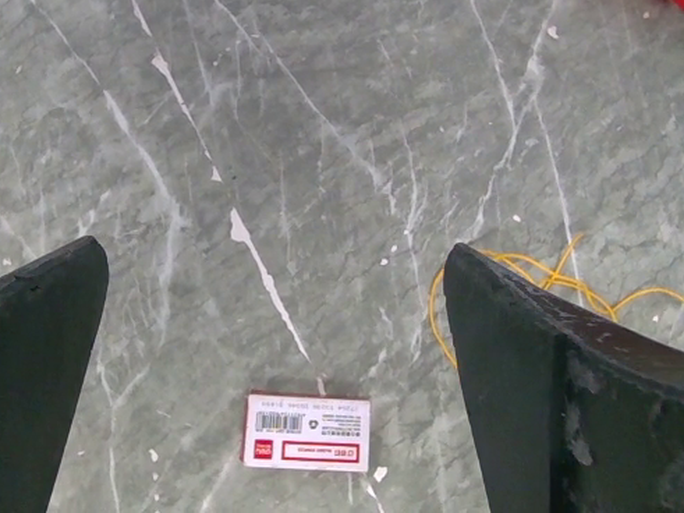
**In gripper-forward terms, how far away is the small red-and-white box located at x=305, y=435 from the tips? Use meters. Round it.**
0.02 meters

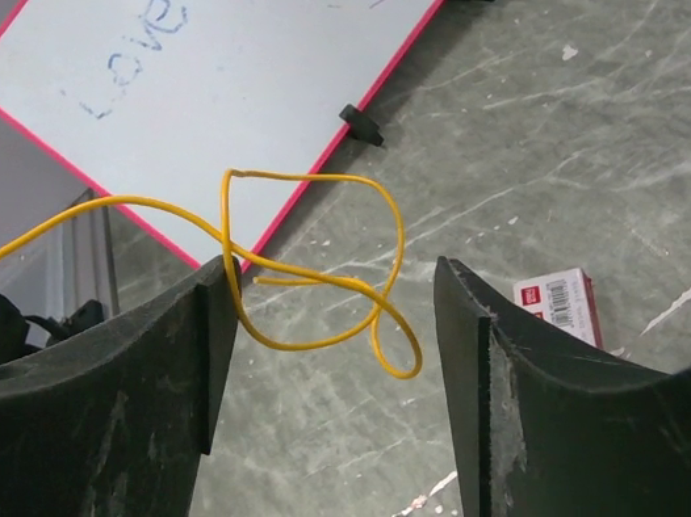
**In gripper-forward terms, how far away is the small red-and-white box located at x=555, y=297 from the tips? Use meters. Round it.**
0.07 meters

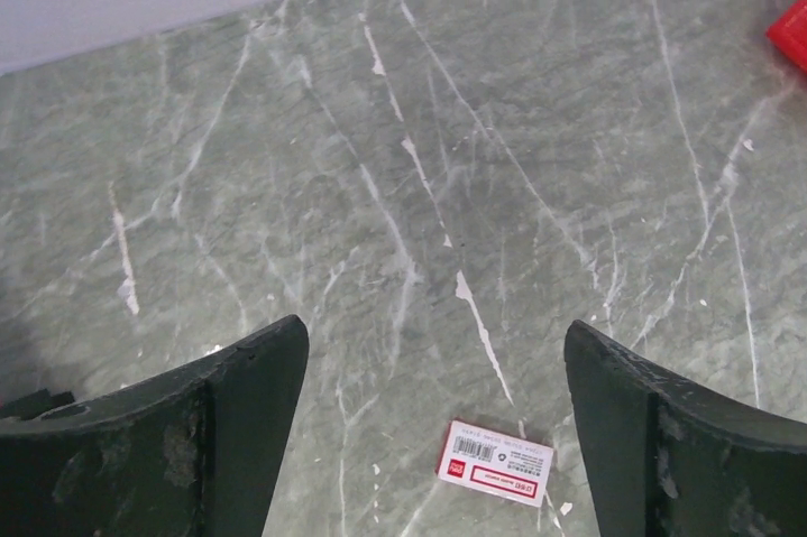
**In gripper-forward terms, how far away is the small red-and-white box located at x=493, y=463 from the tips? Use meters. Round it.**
0.02 meters

